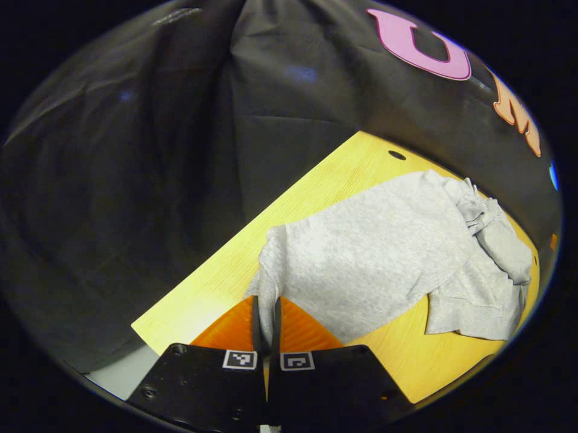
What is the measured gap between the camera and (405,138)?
0.487m

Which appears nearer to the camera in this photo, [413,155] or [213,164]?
[413,155]

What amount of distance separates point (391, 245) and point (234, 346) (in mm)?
200

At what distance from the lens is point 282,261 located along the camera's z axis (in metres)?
0.170

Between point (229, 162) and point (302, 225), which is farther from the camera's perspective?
point (229, 162)

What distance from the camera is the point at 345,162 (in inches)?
14.28

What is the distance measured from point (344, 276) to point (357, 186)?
0.186 metres

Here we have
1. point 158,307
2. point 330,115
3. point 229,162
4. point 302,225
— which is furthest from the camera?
point 229,162

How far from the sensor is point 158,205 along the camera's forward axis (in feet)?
1.329

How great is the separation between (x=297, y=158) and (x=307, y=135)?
104mm

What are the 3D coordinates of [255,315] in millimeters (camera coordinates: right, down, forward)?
(-19, 70, 104)

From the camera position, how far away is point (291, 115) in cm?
52.9

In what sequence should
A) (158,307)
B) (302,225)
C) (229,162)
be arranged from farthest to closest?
(229,162), (302,225), (158,307)

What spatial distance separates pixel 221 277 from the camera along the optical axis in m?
0.165

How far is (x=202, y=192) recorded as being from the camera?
57.0 centimetres

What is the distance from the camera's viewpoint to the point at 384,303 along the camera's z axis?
0.480ft

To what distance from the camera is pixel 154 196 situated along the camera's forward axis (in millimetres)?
379

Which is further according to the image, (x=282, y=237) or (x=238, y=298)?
(x=282, y=237)

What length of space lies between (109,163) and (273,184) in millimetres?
587

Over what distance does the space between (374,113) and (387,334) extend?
618 millimetres

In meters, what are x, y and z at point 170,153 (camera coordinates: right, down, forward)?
(-0.275, -0.173, 0.374)

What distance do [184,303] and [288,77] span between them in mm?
628

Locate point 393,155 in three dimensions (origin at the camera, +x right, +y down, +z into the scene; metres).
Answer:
(0.278, -0.181, 0.437)
